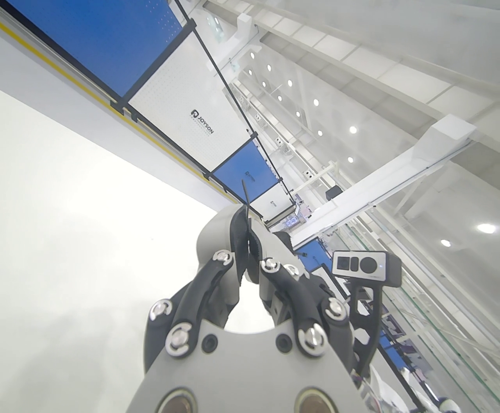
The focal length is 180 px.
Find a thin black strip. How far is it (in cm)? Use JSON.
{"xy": [190, 26], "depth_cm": 143.8}
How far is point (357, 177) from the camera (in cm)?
452.7
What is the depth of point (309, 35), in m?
3.662
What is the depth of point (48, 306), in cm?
17.4
